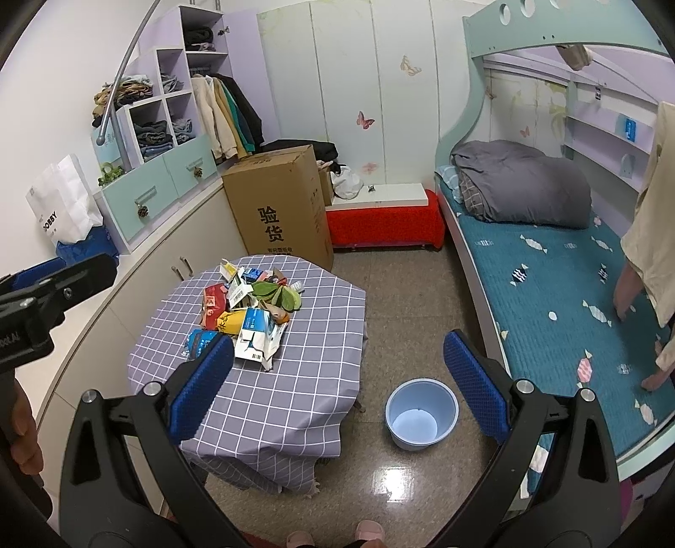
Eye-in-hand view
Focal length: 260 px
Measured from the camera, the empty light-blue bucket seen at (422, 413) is 91.0 cm away.
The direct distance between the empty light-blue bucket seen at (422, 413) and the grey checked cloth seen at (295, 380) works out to 77.5 cm.
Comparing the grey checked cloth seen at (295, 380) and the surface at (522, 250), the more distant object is the surface at (522, 250).
